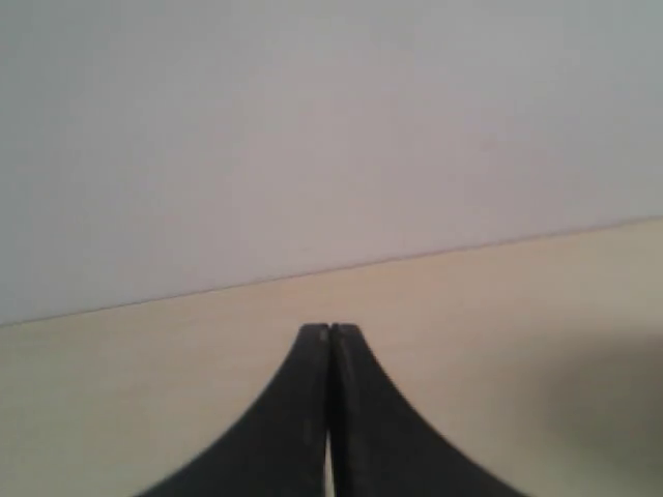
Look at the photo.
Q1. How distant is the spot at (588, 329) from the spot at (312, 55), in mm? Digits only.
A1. 310

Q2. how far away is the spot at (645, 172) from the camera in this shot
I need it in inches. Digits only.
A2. 19.0

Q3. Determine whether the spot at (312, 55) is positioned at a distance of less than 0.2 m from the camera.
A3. No

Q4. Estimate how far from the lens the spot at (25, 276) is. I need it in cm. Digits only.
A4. 46.4

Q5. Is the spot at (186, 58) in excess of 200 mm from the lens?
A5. Yes

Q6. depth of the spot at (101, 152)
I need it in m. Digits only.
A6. 0.386

